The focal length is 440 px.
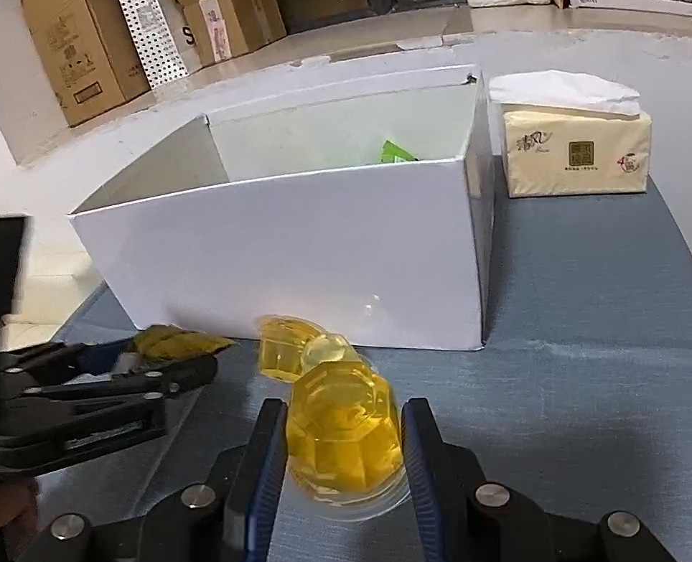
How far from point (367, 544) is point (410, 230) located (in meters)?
0.148

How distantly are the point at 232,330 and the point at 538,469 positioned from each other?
218 mm

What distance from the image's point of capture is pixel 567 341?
0.236 metres

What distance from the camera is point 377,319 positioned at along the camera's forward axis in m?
0.254

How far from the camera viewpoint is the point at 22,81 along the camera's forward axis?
0.745 meters

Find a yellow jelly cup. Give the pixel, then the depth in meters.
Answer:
(346, 435), 0.104 meters

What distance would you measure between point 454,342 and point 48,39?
42.44 inches

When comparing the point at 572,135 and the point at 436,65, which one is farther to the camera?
the point at 436,65

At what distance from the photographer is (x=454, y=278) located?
21.9cm

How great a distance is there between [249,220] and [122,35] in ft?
2.812

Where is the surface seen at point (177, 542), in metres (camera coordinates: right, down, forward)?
(-0.028, 0.044, 0.061)

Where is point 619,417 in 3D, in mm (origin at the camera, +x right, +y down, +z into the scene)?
(141, 69, 188)

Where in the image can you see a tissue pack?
(576,148)

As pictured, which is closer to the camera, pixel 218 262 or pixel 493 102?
pixel 218 262

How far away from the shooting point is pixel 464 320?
0.772 ft

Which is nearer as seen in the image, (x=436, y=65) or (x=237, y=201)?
(x=237, y=201)

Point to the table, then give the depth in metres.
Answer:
(601, 377), 0.210 metres

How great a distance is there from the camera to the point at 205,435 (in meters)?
0.247

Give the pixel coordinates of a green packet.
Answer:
[396, 153]

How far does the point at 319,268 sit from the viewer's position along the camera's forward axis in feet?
0.784

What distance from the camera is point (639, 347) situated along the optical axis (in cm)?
21.6
